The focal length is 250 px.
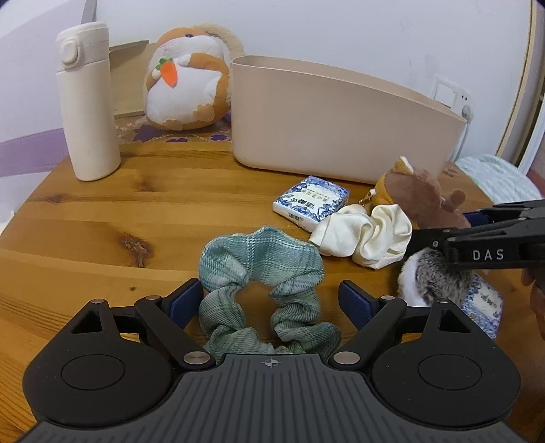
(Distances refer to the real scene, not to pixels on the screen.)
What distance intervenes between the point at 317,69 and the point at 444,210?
0.31 m

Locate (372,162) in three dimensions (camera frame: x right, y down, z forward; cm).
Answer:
(11.3, -6.8, 26.6)

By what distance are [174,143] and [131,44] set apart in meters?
0.24

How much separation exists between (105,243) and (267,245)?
14.2cm

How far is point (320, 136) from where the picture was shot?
9.76 inches

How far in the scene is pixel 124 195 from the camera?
0.23 meters

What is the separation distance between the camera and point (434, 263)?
149mm

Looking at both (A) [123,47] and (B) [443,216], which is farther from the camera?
(A) [123,47]

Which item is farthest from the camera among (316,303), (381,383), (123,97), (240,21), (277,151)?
(123,97)

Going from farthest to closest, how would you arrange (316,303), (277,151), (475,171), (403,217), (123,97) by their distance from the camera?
1. (475,171)
2. (123,97)
3. (277,151)
4. (403,217)
5. (316,303)

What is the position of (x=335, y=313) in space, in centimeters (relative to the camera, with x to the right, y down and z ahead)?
(4.2, 6.1, 16.0)

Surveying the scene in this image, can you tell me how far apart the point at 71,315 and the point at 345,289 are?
0.591 feet

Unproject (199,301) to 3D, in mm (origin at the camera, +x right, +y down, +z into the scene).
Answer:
(-41, 44, 134)

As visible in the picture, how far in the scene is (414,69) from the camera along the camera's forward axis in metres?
0.45

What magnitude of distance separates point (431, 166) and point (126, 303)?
0.34 meters

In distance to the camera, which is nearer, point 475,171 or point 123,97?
point 123,97

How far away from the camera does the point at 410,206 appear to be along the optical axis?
0.19 metres

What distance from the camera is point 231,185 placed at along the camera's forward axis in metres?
0.26

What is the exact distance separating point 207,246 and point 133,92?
1.474 ft

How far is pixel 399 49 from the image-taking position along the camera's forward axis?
42.0 centimetres

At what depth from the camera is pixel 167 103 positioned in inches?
11.88

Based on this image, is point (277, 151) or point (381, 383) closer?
point (381, 383)

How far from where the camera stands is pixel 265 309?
0.516 ft
